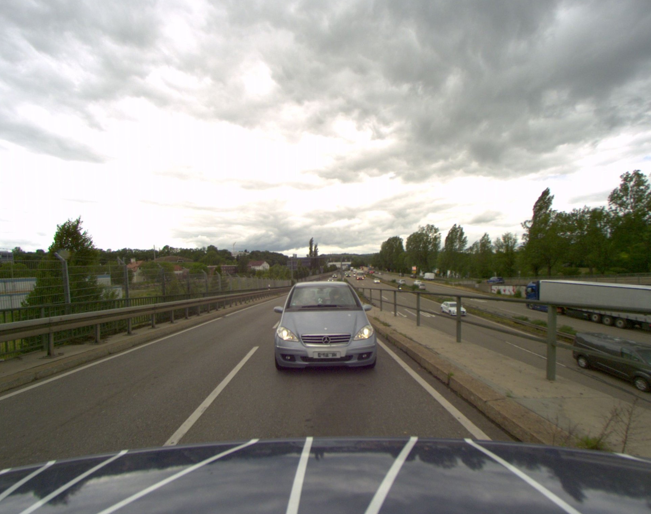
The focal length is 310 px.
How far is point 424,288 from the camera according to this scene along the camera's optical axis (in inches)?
2776

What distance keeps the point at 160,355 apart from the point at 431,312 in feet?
123

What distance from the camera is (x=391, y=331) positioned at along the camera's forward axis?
889 cm

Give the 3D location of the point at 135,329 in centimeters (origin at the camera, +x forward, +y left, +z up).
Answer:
(1011, 659, -252)

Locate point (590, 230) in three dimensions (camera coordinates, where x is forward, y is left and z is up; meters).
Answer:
(48.26, -38.72, 3.63)

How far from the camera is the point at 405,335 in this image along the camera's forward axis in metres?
8.19

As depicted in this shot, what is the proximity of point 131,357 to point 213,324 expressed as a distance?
5630mm

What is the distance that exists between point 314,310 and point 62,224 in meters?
9.99

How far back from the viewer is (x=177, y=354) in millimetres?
7201

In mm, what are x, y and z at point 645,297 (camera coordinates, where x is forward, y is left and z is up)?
(28096, -27456, -3615)

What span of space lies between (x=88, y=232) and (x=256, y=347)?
828cm

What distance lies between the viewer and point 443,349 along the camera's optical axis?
650 centimetres

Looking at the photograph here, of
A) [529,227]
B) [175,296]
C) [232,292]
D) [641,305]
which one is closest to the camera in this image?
[175,296]

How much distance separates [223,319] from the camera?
1433 cm

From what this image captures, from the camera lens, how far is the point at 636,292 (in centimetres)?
2885

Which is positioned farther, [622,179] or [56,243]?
[622,179]

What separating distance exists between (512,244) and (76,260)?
90.2 m

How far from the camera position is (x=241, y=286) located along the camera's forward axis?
24932 millimetres

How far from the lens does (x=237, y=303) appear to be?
20.3 meters

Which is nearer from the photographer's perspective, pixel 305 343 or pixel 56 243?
pixel 305 343

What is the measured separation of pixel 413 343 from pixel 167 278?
10.4 m

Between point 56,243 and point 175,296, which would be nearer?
point 56,243

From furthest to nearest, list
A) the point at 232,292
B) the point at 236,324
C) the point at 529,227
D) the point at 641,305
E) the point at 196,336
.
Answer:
the point at 529,227, the point at 641,305, the point at 232,292, the point at 236,324, the point at 196,336
